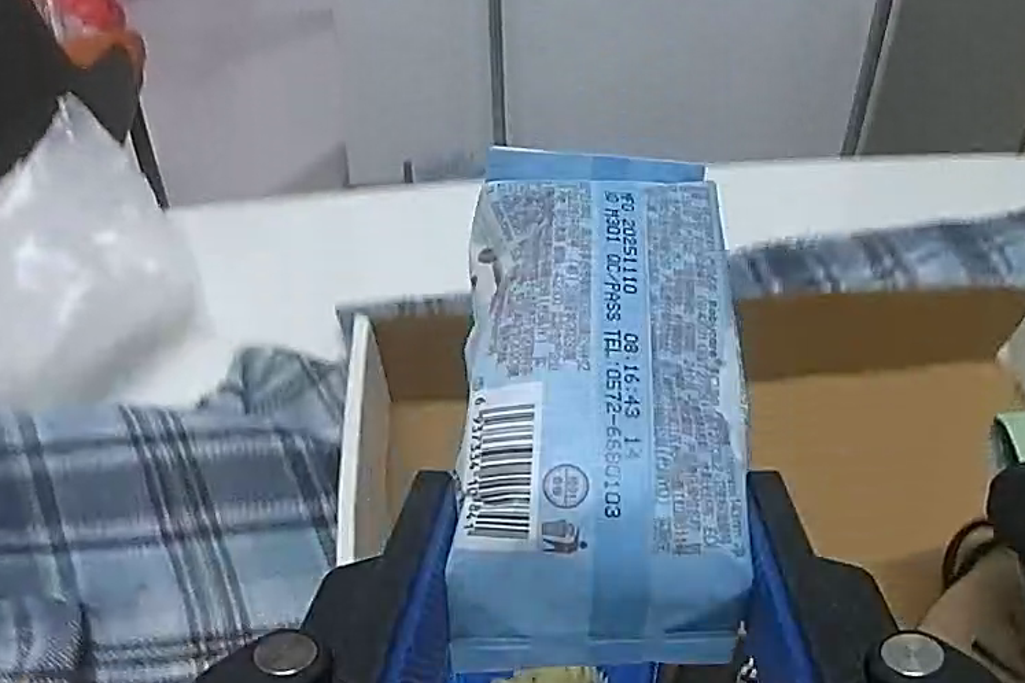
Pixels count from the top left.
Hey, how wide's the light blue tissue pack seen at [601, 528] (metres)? Looks like 0.04 m.
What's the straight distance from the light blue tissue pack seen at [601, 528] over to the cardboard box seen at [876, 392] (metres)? Straight line: 0.20 m.
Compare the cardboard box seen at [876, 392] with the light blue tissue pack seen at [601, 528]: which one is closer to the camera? The light blue tissue pack is closest.
